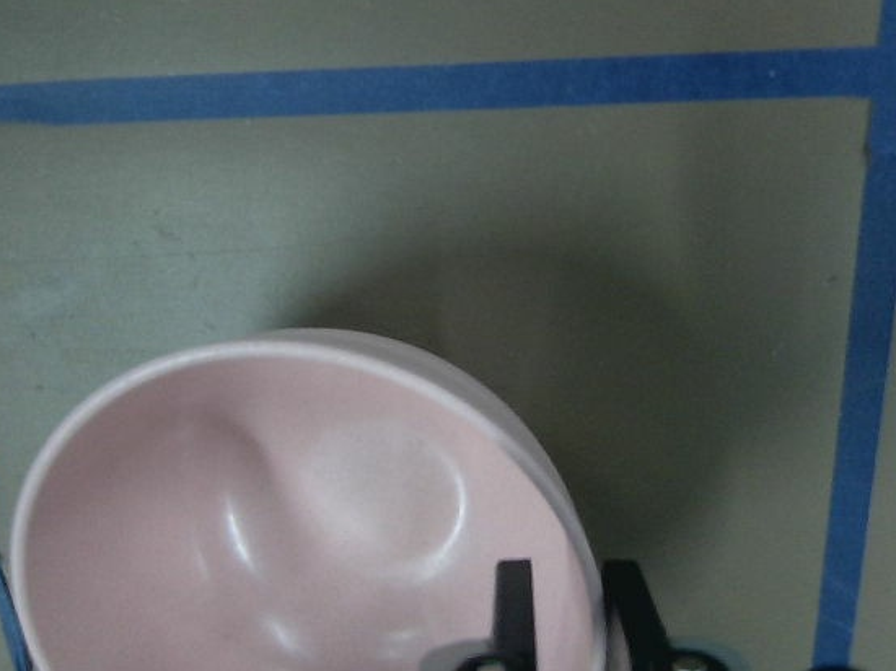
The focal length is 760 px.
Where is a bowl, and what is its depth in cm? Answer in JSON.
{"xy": [230, 515], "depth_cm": 18.3}
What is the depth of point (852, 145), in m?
0.167
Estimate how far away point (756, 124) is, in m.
0.168
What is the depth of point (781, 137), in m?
0.168
